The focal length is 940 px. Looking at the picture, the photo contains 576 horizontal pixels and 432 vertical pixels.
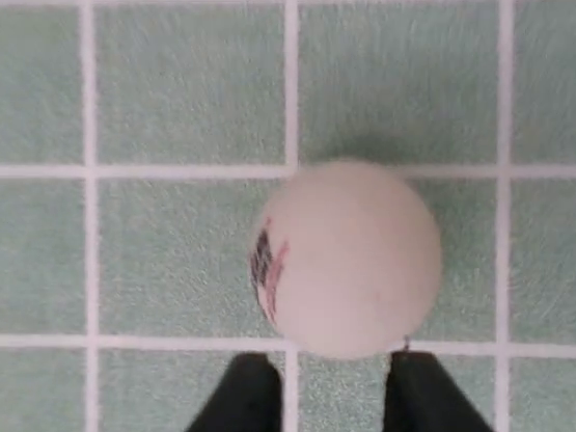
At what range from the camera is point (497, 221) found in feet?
0.655

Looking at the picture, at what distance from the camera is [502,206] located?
199 mm

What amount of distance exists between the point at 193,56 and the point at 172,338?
6.3 centimetres

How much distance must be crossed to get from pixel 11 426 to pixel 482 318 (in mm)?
109

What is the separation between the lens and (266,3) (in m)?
0.201

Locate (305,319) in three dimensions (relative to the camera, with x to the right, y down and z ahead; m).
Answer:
(0.003, 0.019, 0.173)

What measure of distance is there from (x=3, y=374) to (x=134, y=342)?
1.24 inches

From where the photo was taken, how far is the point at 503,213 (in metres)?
0.199

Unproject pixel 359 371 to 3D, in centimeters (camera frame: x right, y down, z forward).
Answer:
(1.6, 3.4, 20.7)

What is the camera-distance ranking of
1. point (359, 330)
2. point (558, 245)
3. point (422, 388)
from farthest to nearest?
point (558, 245)
point (359, 330)
point (422, 388)

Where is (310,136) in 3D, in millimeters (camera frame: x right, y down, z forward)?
(5, -17, 203)

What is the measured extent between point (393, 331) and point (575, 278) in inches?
1.94

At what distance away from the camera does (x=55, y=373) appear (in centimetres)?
21.6

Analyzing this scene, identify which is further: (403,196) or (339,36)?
(339,36)

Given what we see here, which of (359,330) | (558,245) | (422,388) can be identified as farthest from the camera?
(558,245)

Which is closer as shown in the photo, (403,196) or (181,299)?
(403,196)

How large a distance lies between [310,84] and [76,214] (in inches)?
2.37

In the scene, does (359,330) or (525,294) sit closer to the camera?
(359,330)

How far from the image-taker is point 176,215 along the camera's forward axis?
20.9 centimetres

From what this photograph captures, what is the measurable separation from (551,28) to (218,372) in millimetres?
104

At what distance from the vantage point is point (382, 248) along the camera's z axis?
17.1 centimetres

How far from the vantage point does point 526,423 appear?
0.203 m

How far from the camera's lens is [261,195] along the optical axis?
20.6cm
